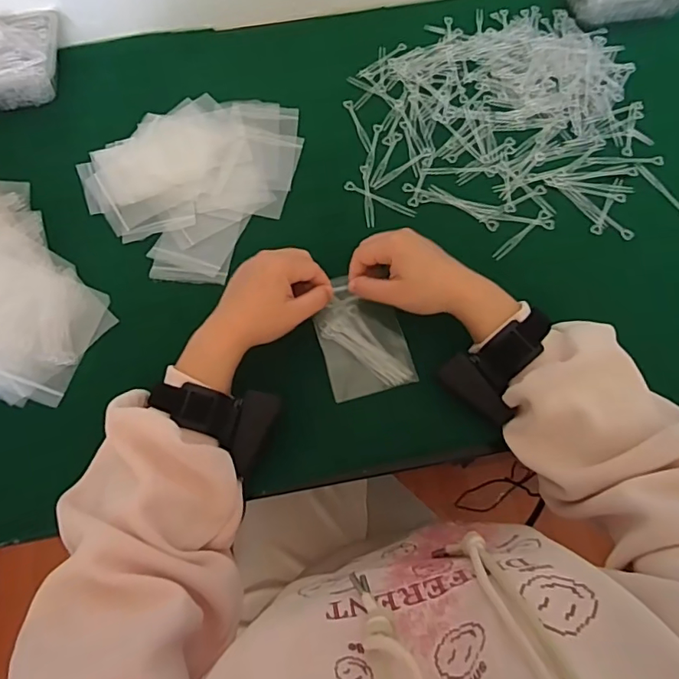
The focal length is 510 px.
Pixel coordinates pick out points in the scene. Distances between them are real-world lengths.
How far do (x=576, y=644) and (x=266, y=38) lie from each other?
0.694 m

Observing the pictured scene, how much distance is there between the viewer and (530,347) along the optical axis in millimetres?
422

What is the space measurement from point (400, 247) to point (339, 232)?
0.334 feet

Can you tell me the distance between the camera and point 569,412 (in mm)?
394

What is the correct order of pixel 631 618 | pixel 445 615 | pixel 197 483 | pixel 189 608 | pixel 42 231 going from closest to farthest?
pixel 631 618, pixel 445 615, pixel 189 608, pixel 197 483, pixel 42 231

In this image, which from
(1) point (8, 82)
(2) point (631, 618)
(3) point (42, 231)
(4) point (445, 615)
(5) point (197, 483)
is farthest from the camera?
(1) point (8, 82)

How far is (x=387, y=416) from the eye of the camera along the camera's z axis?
1.746 feet

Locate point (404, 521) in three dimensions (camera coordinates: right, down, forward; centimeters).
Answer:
(8.2, 22.8, 66.2)

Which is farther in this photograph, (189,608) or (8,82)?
(8,82)

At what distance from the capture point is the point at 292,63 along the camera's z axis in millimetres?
631

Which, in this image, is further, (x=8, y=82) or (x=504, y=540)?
(x=8, y=82)

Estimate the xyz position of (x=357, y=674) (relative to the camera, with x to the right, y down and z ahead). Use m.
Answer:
(0.010, 0.178, 0.285)

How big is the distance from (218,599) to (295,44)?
63.0 centimetres

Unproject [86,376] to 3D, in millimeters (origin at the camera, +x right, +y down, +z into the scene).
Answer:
(-241, 34, 485)

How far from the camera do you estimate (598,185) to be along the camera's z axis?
1.835 ft

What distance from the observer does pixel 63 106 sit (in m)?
0.612

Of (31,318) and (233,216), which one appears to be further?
(233,216)

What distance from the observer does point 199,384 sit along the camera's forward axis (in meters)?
0.414

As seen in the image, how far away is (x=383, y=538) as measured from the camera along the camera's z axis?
0.644m

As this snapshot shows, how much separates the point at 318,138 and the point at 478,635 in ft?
1.666

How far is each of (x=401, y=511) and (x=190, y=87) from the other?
0.595m

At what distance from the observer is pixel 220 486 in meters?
0.401

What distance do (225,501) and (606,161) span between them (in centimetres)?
53.8
